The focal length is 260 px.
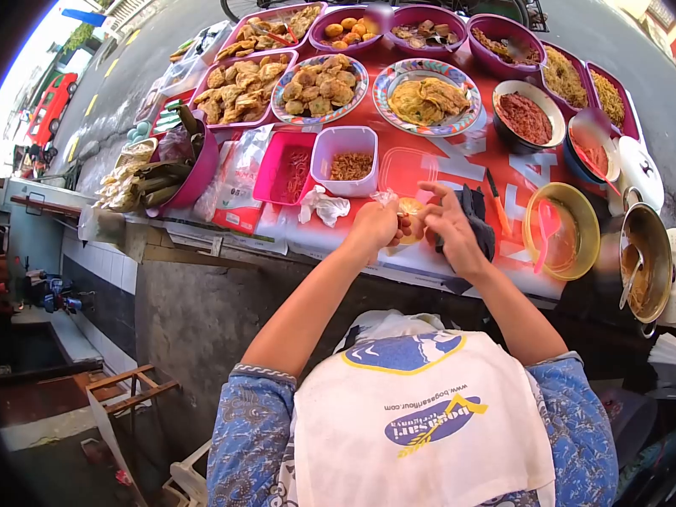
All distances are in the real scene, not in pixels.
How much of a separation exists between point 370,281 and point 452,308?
15.96 inches

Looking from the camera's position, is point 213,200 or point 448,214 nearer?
point 448,214

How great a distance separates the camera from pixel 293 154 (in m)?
0.567

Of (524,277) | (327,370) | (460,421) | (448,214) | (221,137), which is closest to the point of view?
(460,421)

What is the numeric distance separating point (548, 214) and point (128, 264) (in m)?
2.615

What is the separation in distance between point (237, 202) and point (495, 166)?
58.9 centimetres

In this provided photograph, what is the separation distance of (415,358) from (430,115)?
43.5cm

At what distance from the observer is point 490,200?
1.522 ft

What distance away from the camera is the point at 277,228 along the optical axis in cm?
56.9

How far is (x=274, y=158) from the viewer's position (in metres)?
0.565

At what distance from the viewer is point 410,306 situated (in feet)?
3.812

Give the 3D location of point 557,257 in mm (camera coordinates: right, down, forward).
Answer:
(473, 3, 416)

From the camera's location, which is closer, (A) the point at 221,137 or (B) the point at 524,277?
(B) the point at 524,277

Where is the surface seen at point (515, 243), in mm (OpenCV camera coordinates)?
(364, -24, 446)

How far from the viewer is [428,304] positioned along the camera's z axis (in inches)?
44.01

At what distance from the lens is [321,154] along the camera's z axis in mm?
483

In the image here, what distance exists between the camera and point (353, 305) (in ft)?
4.262

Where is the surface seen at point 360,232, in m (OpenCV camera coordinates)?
(0.026, -0.025, 0.306)

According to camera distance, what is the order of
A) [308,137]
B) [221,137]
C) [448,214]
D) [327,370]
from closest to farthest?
1. [327,370]
2. [448,214]
3. [308,137]
4. [221,137]

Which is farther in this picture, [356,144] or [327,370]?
[356,144]

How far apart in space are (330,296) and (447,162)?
1.275ft

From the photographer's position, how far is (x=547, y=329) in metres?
0.250

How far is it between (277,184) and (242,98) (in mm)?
266
